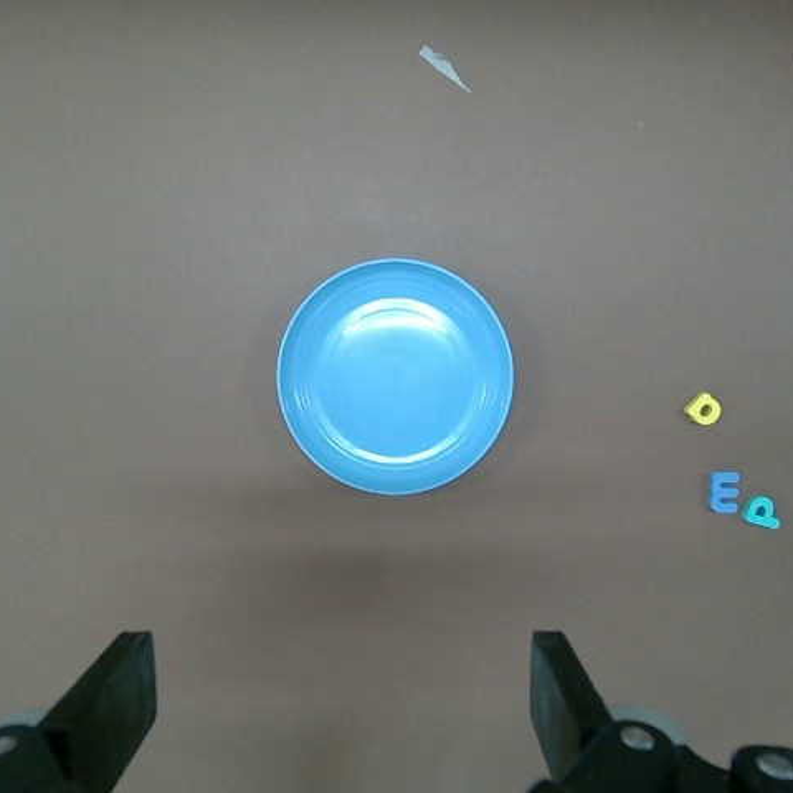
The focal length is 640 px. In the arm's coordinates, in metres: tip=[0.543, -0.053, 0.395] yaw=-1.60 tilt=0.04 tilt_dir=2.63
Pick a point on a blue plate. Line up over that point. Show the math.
Blue plate: at (397, 356)
Going straight down, the gripper lands at: (382, 418)
Offset right in the image ≈ 0.013 m
Offset up in the image ≈ 0.053 m
Image right, in the arm's axes = (cos(yaw), sin(yaw)) = (cos(-1.60), sin(-1.60)) = (-0.029, -1.000)
Image up, in the arm's axes = (-sin(yaw), cos(yaw)) = (1.000, -0.029)
Move = offset right × image right + offset up × image up = 0.013 × (-0.029, -1.000) + 0.053 × (1.000, -0.029) = (0.053, -0.015) m
Goal = tip + move = (0.543, -0.053) + (0.053, -0.015) = (0.596, -0.068) m
Length of the move = √(0.053² + (-0.015)²) = 0.055 m
Lined up already (within 0.02 m)? 0.055 ≥ 0.02, so no
